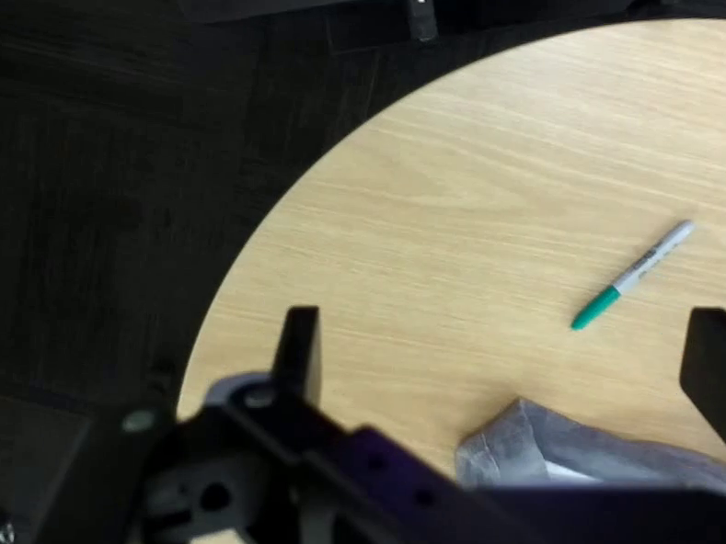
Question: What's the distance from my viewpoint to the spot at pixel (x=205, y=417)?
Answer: 120 mm

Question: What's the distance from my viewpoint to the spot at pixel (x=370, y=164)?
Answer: 601 mm

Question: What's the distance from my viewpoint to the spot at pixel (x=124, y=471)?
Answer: 97 mm

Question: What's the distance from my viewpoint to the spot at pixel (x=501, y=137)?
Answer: 581 mm

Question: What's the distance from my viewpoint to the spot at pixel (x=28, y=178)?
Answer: 1440 mm

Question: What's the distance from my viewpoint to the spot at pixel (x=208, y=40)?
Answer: 1345 mm

